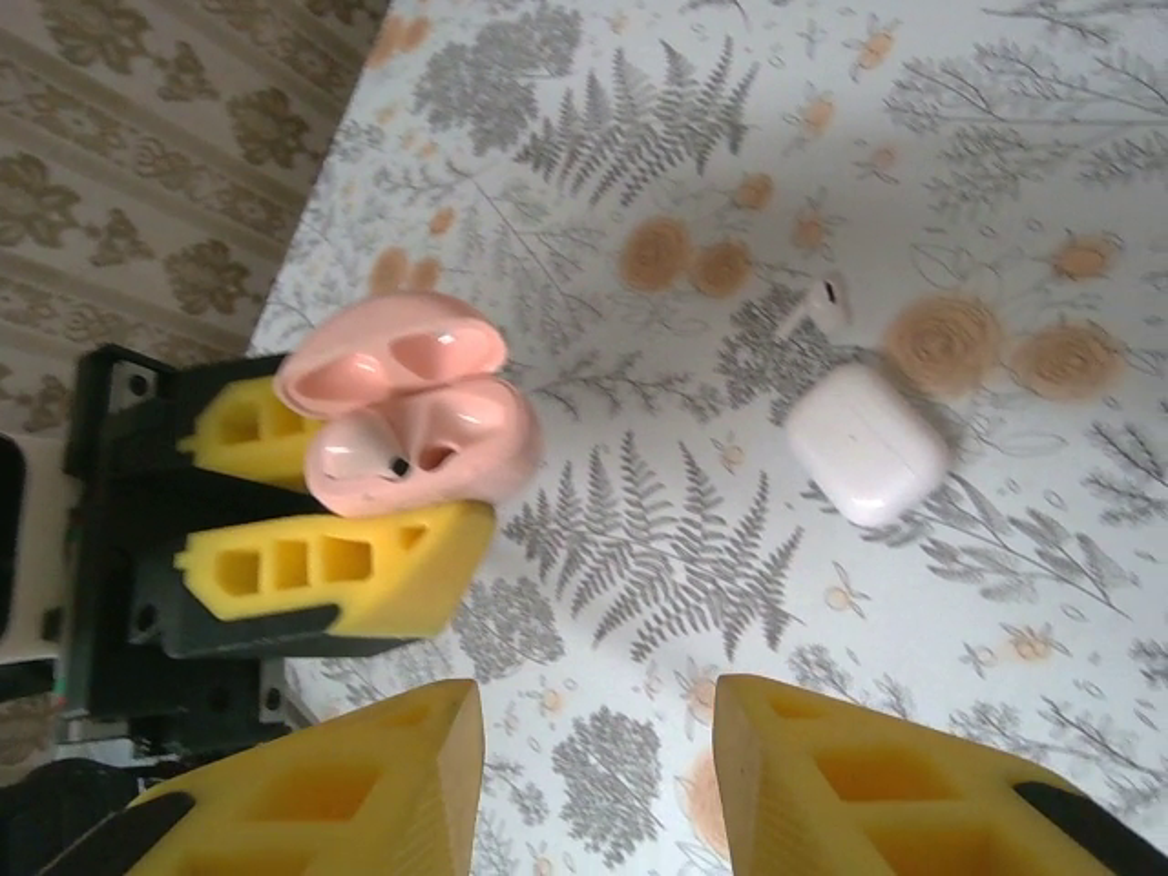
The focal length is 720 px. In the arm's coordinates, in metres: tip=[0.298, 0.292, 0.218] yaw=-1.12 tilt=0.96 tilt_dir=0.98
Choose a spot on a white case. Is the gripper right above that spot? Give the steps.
White case: at (871, 440)
Spot straight below the gripper: (931, 693)
Gap right in the image ≈ 0.000 m
Gap up in the image ≈ 0.087 m
Image right, in the arm's axes = (cos(yaw), sin(yaw)) = (cos(-1.12), sin(-1.12)) = (0.436, -0.900)
Image up, in the arm's axes = (-sin(yaw), cos(yaw)) = (0.900, 0.436)
Move = gap right × image right + gap up × image up = 0.000 × (0.436, -0.900) + 0.087 × (0.900, 0.436) = (0.078, 0.038) m
Target = tip + move = (0.298, 0.292) + (0.078, 0.038) = (0.376, 0.330) m
Distance to move = √(0.078² + 0.038²) = 0.087 m
Lined up (within 0.02 m)? 0.087 ≥ 0.02, so no
